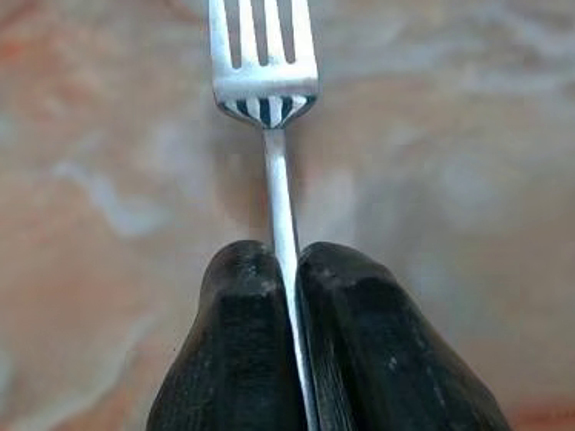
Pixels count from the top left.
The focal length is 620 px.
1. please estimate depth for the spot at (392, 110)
Approx. 16.1 cm
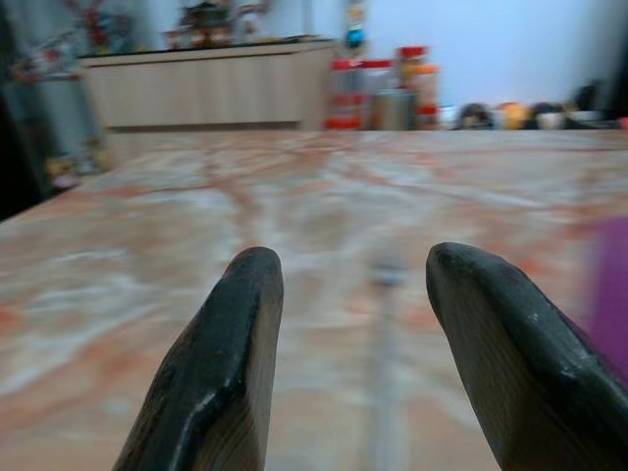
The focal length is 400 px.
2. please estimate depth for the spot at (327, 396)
Approx. 22.1 cm
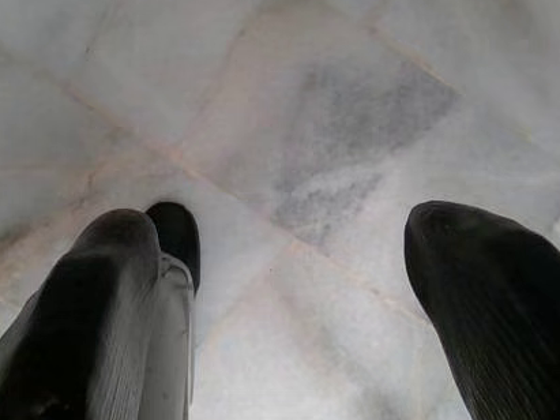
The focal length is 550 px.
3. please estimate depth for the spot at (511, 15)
Approx. 70.0 cm
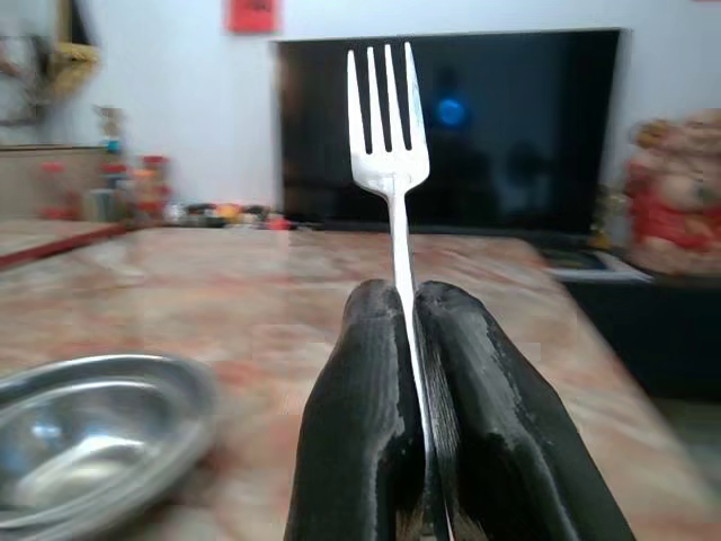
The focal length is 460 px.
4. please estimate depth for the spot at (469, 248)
Approx. 88.8 cm
